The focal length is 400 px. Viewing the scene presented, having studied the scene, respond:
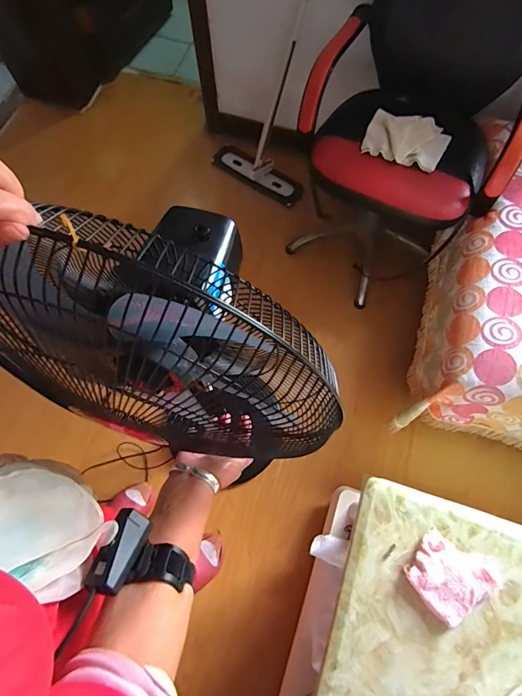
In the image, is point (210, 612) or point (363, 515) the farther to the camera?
point (210, 612)

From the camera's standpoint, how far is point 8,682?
0.195 m

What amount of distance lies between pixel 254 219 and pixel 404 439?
1.000 metres

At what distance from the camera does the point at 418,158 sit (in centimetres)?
108.7

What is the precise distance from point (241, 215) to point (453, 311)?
3.077ft

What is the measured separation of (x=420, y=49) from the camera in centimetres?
111.0

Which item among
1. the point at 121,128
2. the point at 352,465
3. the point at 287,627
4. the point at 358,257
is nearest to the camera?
the point at 287,627

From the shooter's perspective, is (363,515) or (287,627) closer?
(363,515)

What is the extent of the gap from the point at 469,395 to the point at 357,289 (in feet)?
1.985

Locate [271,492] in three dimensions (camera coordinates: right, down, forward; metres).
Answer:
(0.031, 0.434, 1.193)

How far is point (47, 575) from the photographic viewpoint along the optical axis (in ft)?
0.972

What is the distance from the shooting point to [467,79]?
3.570 ft

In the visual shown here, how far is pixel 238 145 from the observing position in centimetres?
165.1

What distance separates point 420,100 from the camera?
3.785ft

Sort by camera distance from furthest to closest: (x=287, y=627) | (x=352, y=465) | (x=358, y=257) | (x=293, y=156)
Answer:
(x=293, y=156) → (x=358, y=257) → (x=352, y=465) → (x=287, y=627)

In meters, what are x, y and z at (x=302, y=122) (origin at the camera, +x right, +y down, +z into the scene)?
(0.114, -0.623, 1.098)

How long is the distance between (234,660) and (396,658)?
1.720 feet

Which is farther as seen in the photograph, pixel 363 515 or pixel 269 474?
pixel 269 474

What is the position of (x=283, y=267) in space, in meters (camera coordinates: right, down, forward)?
(0.088, -0.308, 1.521)

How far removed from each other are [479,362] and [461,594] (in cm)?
48.6

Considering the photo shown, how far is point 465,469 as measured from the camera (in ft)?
4.132

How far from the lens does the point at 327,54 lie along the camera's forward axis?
102.0 cm

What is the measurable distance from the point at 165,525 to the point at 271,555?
831mm
